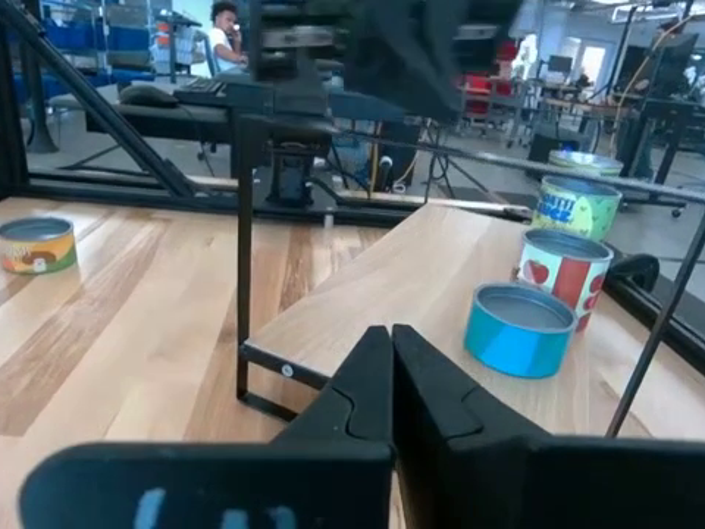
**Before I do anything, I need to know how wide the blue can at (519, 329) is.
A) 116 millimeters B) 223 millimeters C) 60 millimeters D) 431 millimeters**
C

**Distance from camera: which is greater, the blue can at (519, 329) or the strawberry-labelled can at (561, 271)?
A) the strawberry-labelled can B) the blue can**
A

